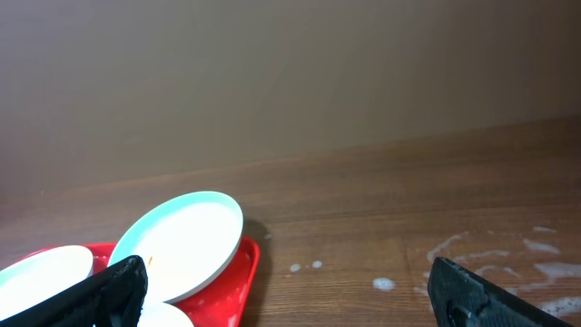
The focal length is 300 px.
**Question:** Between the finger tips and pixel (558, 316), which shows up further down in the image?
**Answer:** pixel (558, 316)

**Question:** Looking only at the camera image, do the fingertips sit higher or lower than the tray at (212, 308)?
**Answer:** higher

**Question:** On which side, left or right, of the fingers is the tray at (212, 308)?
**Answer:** left

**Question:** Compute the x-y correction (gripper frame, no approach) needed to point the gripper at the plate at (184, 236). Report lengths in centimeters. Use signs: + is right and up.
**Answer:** [-15.0, -20.0]

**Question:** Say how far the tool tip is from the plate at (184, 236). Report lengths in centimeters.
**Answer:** 36.5

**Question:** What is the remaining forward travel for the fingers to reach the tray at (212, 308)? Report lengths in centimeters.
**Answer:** 15.0

